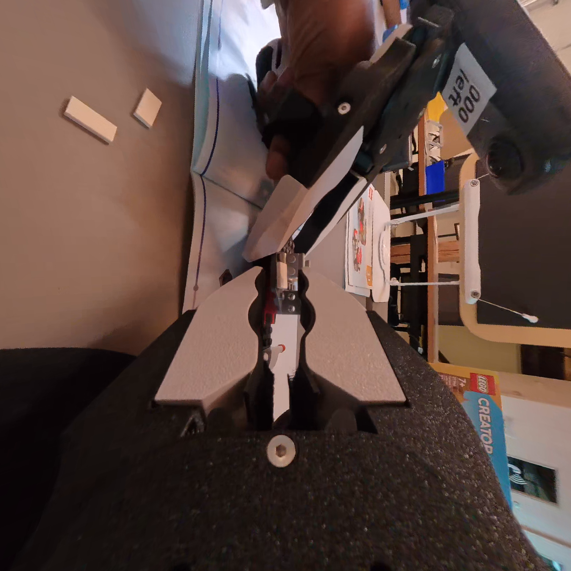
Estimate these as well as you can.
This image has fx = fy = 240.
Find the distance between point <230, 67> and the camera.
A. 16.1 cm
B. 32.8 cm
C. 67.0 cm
A. 16.1 cm
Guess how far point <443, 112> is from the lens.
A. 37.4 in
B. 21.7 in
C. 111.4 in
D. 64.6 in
D. 64.6 in
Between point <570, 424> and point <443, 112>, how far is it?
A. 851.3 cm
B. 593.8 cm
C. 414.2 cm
C. 414.2 cm
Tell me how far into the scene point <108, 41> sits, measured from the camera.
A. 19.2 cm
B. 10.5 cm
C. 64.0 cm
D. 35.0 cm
B. 10.5 cm
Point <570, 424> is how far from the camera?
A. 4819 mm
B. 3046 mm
B. 3046 mm
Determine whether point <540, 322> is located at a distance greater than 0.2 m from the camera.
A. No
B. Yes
B. Yes
